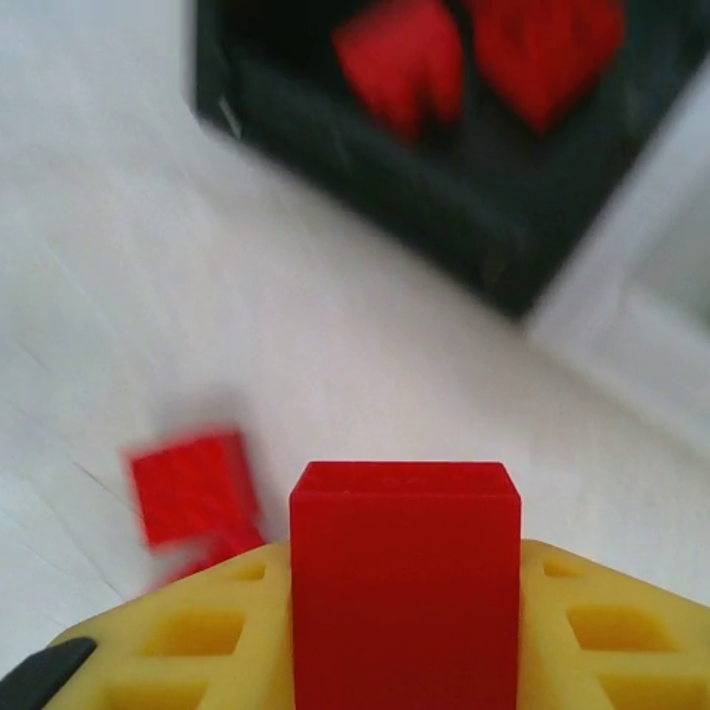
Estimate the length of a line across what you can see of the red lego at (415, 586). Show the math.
Real span ≈ 2.9 cm
Edge pixels: (292, 586), (518, 586)
Span in pixels = 518 − 292 = 226 px
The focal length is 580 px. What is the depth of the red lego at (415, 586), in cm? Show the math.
Depth = focal length × real span ÷ span in pixels = 580 × 2.9 ÷ 226 = 7.4 cm
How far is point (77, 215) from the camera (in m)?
0.210
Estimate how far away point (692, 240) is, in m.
0.180
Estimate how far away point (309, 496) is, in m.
0.074
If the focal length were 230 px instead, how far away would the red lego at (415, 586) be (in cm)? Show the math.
Depth = focal length × real span ÷ span in pixels = 230 × 2.9 ÷ 226 = 3.0 cm
